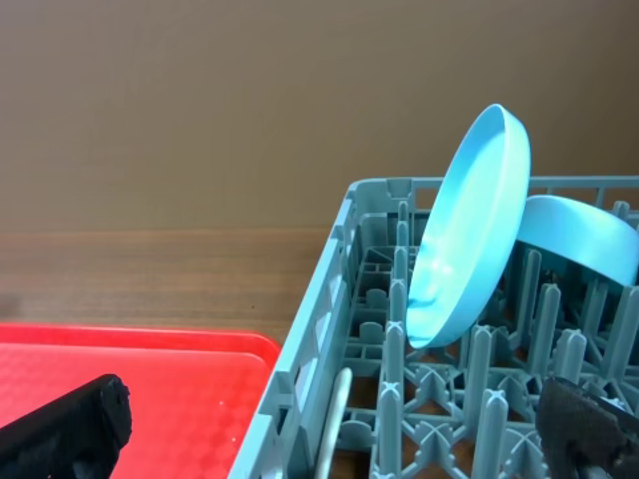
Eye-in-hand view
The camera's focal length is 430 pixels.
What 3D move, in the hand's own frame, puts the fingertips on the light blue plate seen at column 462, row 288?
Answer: Right by 7.3 cm / down by 5.7 cm / forward by 14.1 cm
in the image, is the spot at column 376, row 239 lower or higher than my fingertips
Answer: Higher
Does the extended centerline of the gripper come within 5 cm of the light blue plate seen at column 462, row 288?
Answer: No
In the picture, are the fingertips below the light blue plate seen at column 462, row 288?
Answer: Yes
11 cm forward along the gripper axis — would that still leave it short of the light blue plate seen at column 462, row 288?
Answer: Yes
